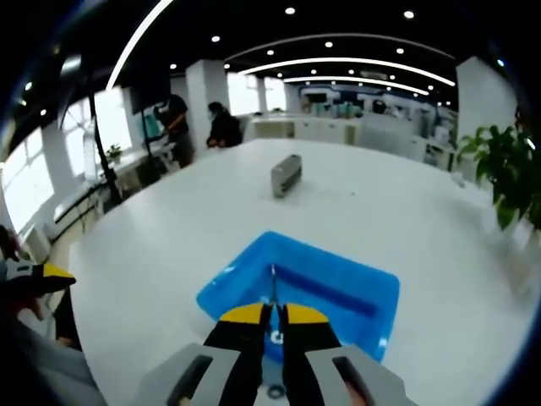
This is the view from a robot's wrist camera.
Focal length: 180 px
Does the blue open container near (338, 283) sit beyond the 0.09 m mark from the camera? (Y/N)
Y
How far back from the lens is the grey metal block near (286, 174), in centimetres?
about 38.1 cm
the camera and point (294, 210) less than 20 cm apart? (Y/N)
N
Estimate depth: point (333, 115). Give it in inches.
about 163.1 in
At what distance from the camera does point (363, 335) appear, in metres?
about 0.143 m
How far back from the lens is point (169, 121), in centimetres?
about 166.1 cm
